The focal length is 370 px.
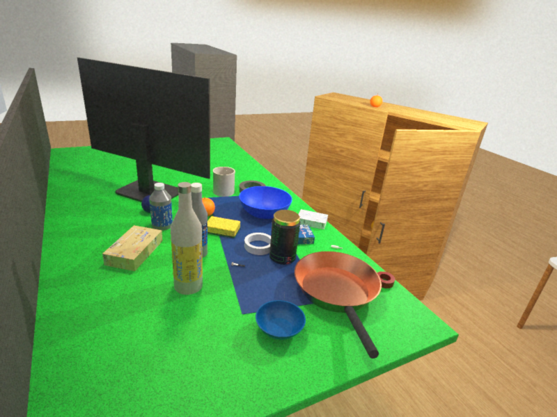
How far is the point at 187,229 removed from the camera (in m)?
0.888

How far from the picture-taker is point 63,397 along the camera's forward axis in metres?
0.696

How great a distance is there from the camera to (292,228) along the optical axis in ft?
3.482

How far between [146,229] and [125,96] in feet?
1.692

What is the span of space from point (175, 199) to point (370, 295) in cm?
84.0

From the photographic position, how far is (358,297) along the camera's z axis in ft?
3.321

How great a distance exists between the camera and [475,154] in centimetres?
192.7

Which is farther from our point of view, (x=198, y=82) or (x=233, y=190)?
(x=233, y=190)

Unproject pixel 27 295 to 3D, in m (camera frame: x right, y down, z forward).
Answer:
(-0.555, 0.192, 0.815)

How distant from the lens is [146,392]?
0.719 meters

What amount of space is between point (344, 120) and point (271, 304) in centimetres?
144.3

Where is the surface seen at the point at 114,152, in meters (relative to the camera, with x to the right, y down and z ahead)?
(-0.652, -0.223, 1.466)

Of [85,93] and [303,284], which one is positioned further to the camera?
[85,93]

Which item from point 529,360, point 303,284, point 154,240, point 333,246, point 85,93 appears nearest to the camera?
point 303,284

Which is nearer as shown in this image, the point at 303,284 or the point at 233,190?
the point at 303,284

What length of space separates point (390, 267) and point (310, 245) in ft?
3.079

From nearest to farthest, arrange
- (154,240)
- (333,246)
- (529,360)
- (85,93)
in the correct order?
(154,240), (333,246), (85,93), (529,360)

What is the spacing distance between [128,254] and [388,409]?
1.255 m

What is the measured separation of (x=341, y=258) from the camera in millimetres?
1123

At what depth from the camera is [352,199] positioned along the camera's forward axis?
7.351 ft

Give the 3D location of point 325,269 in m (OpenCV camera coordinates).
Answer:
(0.142, 0.184, 1.113)

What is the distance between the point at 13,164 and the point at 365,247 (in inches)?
84.75

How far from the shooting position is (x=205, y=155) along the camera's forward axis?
1296mm
